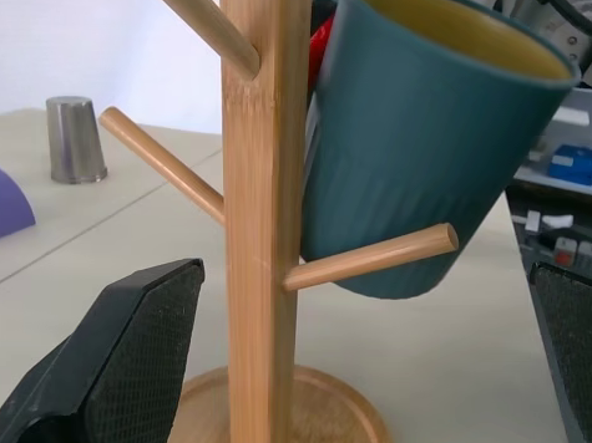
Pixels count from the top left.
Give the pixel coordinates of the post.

[263, 247]

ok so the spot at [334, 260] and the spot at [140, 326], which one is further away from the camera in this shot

The spot at [334, 260]

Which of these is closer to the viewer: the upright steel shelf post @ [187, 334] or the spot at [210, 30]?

This image doesn't seem to have an upright steel shelf post in it.

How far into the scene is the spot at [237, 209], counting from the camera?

About 16.6 cm

